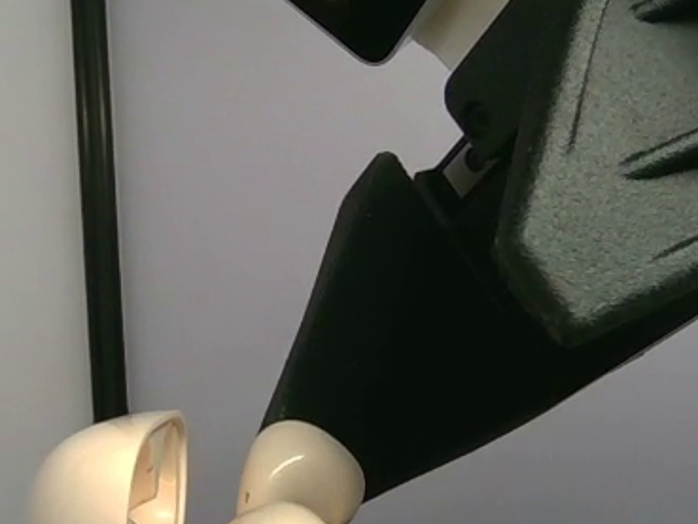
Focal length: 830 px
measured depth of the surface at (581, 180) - 9.8 cm
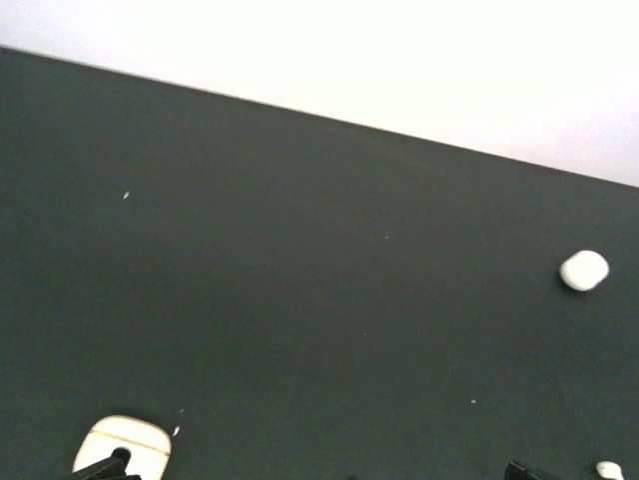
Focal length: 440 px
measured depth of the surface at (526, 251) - 52.2 cm
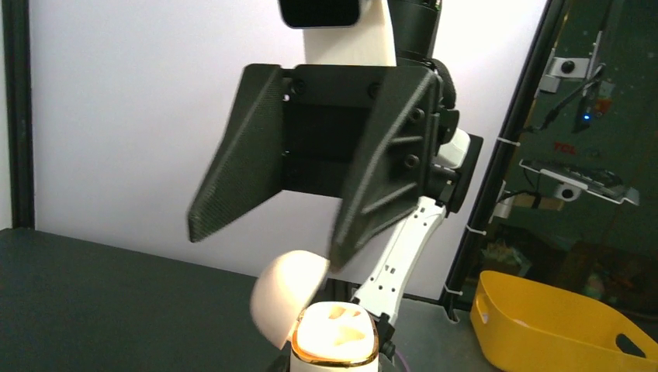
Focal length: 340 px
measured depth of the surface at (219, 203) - 13.0 cm
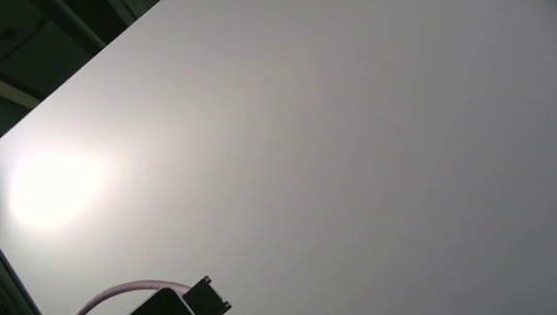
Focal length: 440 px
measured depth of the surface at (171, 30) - 78.7 cm
